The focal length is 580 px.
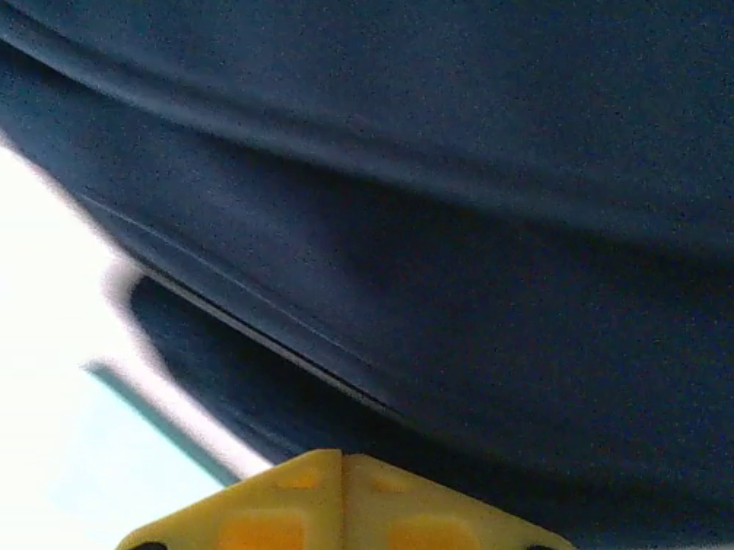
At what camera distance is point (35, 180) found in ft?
0.637

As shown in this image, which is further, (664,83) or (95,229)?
(95,229)

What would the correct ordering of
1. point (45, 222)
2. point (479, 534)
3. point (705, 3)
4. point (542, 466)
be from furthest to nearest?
point (45, 222)
point (542, 466)
point (705, 3)
point (479, 534)

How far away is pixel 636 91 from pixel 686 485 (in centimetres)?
9.8

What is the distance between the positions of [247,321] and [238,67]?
7.4 cm

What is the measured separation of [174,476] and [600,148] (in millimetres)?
184

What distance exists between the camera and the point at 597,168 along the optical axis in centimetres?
13.6

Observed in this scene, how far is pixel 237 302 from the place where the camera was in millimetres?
174

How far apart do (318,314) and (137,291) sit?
71mm

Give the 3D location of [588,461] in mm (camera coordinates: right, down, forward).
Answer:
(58, 49, 152)

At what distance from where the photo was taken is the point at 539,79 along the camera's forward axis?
0.134 meters

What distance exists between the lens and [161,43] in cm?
15.6

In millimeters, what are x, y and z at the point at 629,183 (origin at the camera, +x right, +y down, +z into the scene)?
(60, -21, 134)

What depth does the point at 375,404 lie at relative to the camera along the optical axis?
17.0 cm

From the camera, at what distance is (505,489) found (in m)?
0.164

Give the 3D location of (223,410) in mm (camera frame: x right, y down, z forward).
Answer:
(-47, 45, 186)

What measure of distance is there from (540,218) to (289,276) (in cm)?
7.0

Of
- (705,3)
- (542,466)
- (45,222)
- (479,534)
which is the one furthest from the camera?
(45,222)

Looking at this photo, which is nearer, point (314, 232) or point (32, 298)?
point (314, 232)

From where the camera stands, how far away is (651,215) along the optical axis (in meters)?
0.134

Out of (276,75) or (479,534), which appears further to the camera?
(276,75)

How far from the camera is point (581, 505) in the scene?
15.9 centimetres
